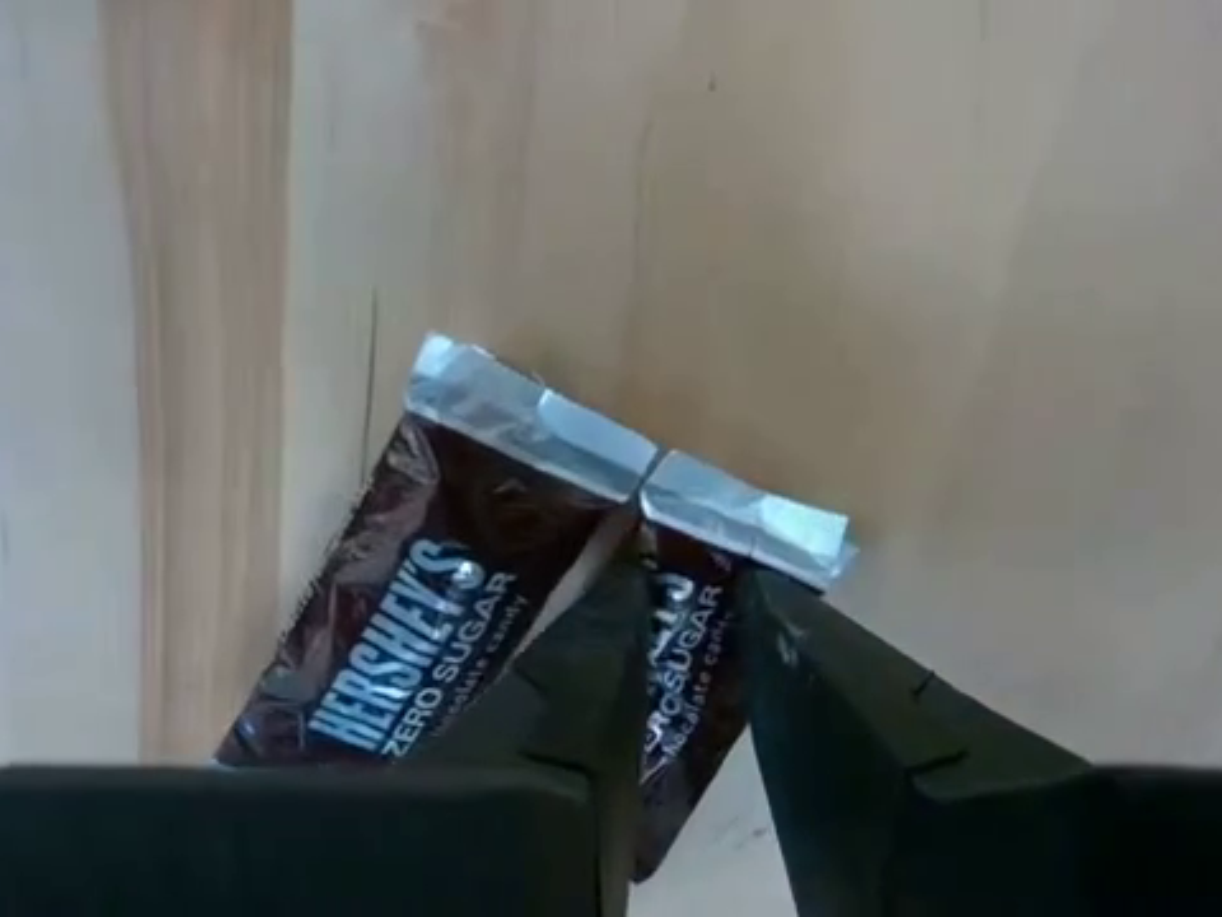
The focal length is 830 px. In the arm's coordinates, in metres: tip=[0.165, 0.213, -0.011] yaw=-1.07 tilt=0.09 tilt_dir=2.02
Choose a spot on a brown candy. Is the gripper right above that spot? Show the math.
Brown candy: at (678, 668)
Spot straight below the gripper: (708, 609)
Gap right in the picture ≈ -0.004 m
Gap up in the picture ≈ -0.007 m
Picture right, in the arm's axes = (cos(yaw), sin(yaw)) = (cos(-1.07), sin(-1.07)) = (0.480, -0.877)
Picture up, in the arm's axes = (-sin(yaw), cos(yaw)) = (0.877, 0.480)
Move = gap right · picture right + gap up · picture up = -0.004 · (0.480, -0.877) + (-0.007) · (0.877, 0.480) = (-0.008, 0.000) m
Target = tip + move = (0.165, 0.213) + (-0.008, 0.000) = (0.157, 0.213) m
Distance to move = √((-0.008)² + 0.000²) = 0.008 m
Lined up (within 0.02 m)? 0.008 < 0.02, so yes
